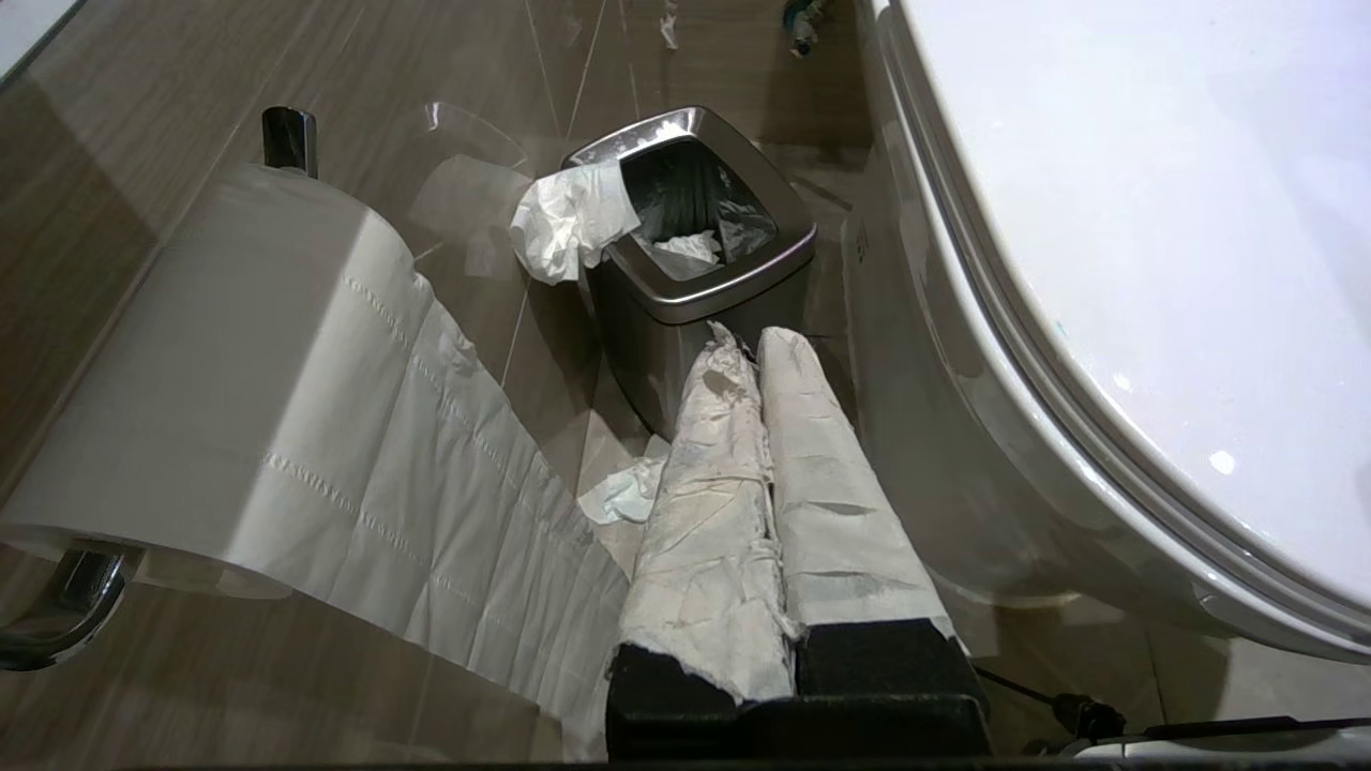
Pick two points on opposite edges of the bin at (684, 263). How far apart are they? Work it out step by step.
Real size ≈ 22.0 cm
Edges: (591, 310), (803, 204)
Size in pixels = √((803 - 591)² + (310 - 204)²) = 237 px
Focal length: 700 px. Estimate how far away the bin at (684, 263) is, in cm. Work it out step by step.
Depth = focal length × real size / size in pixels = 700 × 22.0 / 237 = 65.0 cm
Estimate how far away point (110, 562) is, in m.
0.149
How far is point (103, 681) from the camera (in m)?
0.215
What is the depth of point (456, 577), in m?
0.253
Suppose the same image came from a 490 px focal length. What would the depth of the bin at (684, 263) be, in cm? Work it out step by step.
Depth = focal length × real size / size in pixels = 490 × 22.0 / 237 = 45.5 cm
